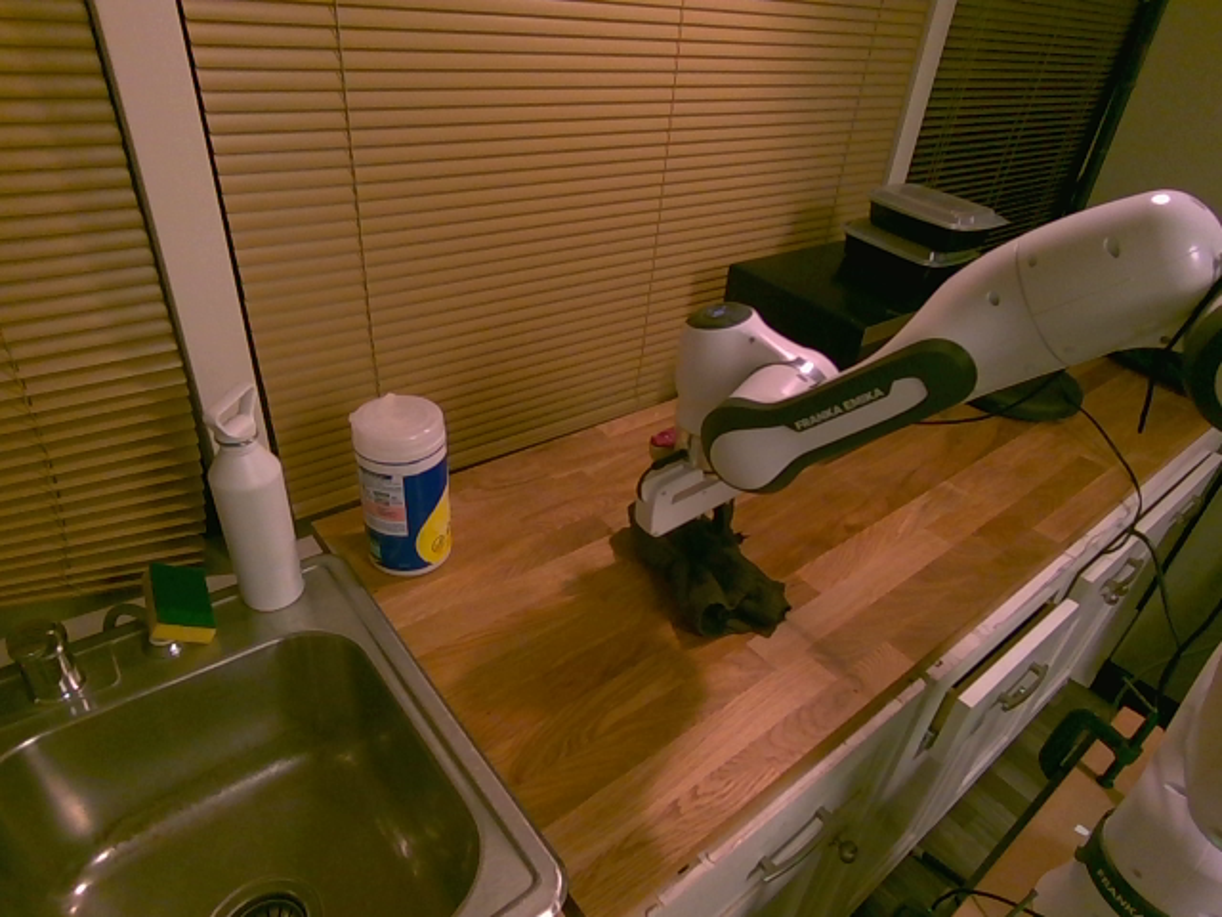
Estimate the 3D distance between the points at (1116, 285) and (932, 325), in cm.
12.2
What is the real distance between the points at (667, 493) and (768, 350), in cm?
20.0
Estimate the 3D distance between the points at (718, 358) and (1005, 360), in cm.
26.9
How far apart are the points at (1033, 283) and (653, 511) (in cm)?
44.3
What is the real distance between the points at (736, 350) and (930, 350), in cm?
21.5
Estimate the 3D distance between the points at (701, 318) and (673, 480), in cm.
18.5
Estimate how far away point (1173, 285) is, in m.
0.51
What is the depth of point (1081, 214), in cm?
55.7
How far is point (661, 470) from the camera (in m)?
0.86
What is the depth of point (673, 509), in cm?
87.9
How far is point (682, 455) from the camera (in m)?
0.86
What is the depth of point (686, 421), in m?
0.84
